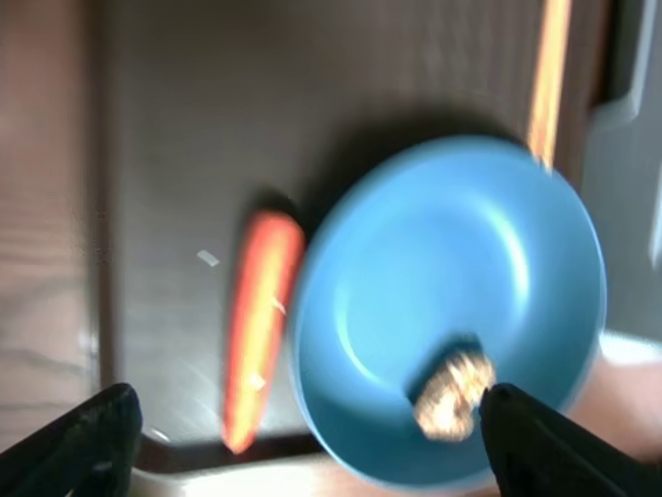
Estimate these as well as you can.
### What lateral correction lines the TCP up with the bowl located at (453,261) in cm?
9.1 centimeters right

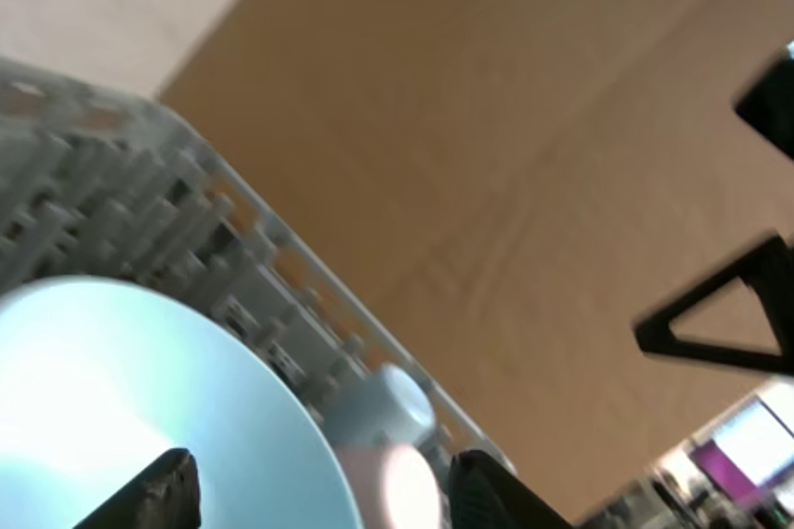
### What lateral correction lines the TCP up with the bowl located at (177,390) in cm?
5.0 centimeters left

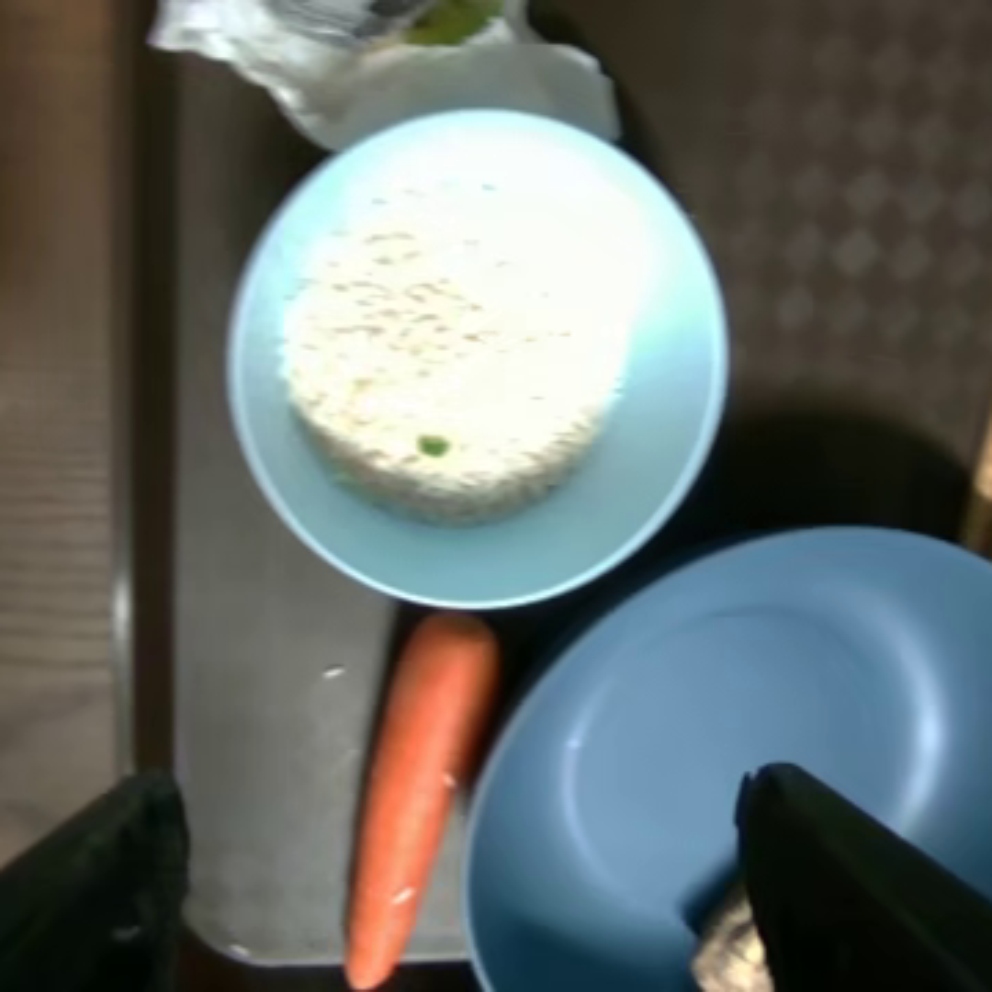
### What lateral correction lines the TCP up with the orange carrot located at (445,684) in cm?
0.6 centimeters left

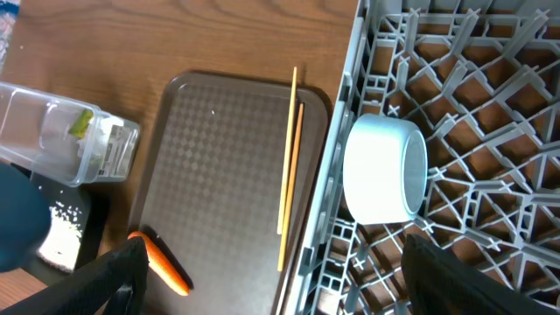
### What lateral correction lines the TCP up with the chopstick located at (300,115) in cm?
3.1 centimeters right

